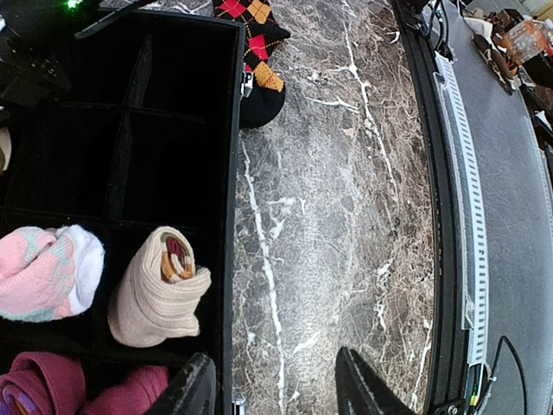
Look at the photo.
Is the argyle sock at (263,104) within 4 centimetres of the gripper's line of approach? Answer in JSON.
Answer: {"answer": false}
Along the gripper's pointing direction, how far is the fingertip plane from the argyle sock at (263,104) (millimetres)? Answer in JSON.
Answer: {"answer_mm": 221}
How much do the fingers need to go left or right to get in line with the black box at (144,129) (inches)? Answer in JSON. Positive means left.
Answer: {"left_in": 3.9}
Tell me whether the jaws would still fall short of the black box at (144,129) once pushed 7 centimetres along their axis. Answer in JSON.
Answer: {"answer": true}
